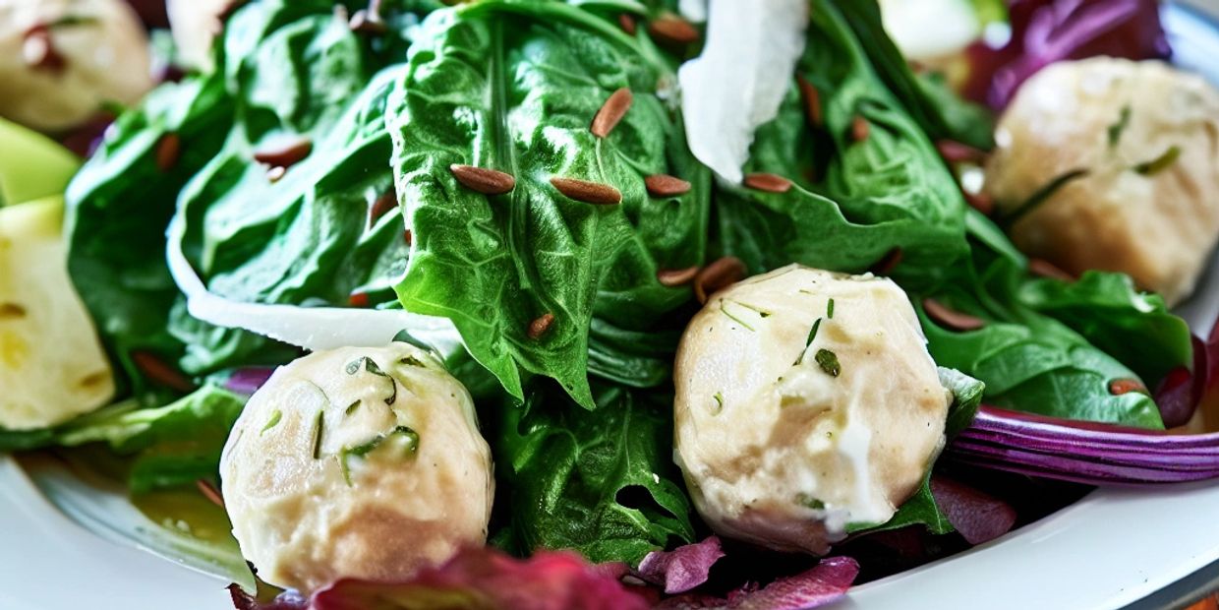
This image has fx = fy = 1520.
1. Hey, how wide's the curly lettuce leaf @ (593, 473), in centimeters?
Approximately 2.6 centimeters.
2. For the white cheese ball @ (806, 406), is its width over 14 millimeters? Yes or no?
Yes.
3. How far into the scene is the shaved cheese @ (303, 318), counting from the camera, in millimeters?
Approximately 195 millimeters.
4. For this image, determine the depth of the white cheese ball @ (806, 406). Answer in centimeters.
Approximately 17.3 centimeters.
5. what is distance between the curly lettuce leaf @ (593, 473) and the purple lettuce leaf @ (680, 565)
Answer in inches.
Approximately 0.7 inches.
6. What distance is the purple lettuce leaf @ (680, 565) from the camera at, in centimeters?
Approximately 17.9 centimeters.
